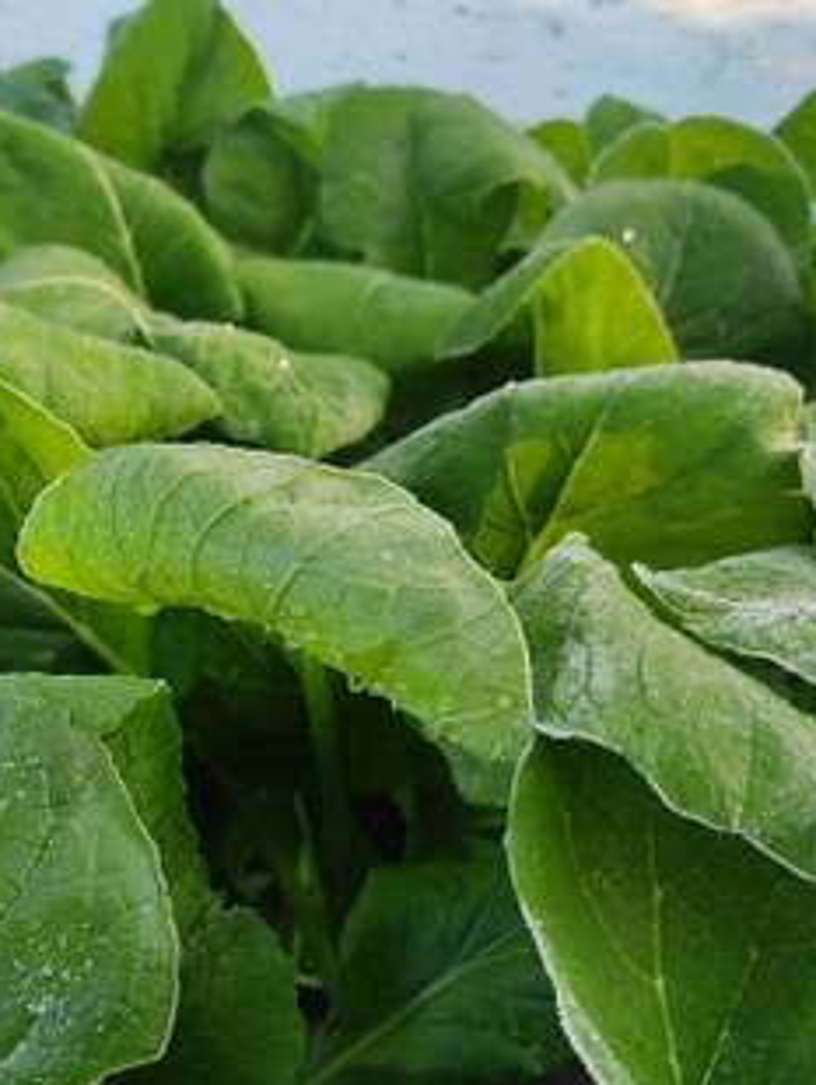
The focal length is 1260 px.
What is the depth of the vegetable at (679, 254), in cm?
74.0
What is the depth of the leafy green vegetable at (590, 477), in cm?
53.0
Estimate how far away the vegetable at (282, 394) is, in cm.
60.0
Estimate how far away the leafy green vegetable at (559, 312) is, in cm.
68.0
